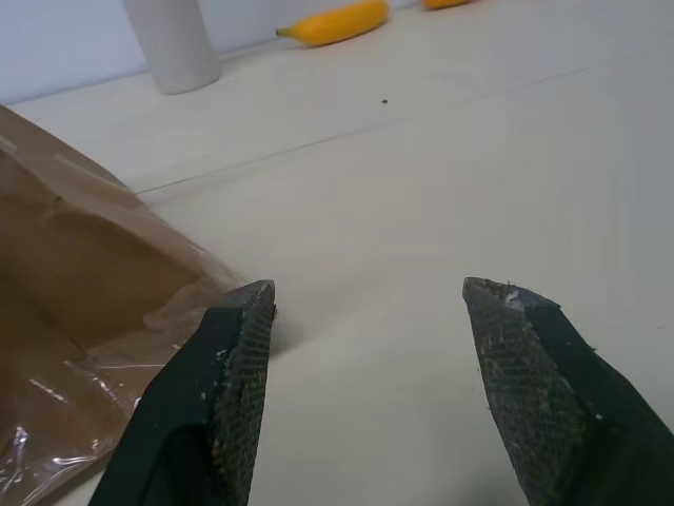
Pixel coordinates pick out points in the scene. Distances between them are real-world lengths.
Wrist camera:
The direct distance between the point at column 328, row 18 and the point at column 579, row 443 works out to 58.7 centimetres.
The direct distance between the point at column 544, row 371 and the point at column 205, row 371 works out to 5.4 centimetres.
The direct distance between the point at column 271, row 294 and the point at column 507, row 345 works out to 5.3 centimetres.
The distance between the lens and the point at column 544, row 371 is 6.8 centimetres.
